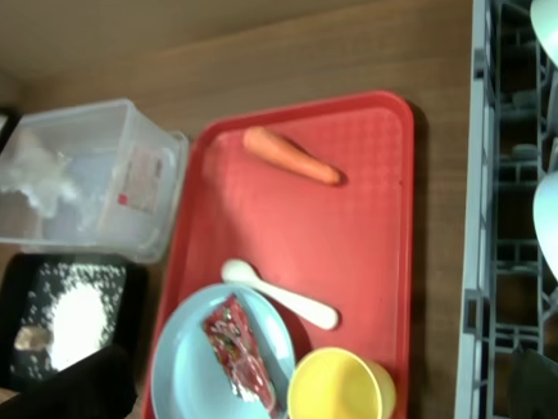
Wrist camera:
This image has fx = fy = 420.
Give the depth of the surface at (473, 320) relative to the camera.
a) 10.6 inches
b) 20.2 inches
a

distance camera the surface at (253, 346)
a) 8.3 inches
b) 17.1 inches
b

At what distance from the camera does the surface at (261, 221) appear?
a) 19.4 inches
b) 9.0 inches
a

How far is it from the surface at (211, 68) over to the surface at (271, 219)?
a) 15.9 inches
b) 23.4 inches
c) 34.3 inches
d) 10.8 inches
d

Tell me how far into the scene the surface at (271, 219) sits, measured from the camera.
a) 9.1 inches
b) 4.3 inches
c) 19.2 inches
c

